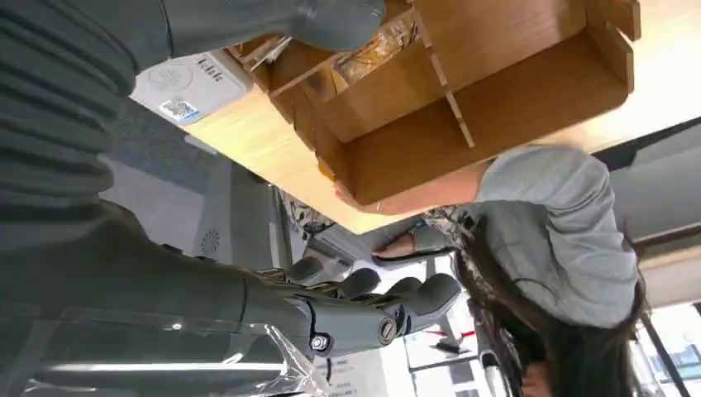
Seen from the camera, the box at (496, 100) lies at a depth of 9.9in.
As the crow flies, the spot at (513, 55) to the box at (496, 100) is 1.3in.
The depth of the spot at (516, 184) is 20.4in.
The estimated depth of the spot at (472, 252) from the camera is 31.2in.
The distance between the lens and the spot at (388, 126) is 11.4in.
